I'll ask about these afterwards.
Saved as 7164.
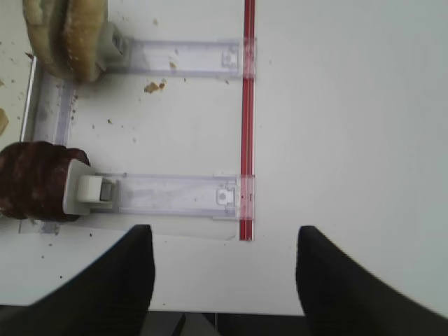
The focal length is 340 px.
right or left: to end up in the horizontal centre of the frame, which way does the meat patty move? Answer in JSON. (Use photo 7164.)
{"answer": "right"}
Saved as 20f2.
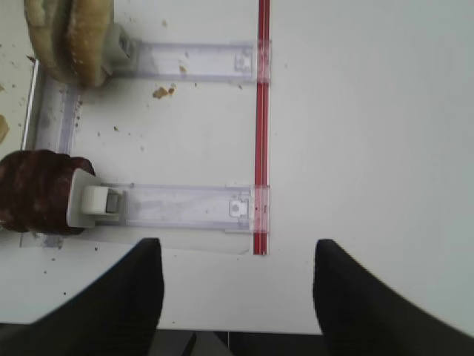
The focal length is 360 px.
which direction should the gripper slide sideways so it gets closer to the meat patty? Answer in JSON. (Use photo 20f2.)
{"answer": "left"}
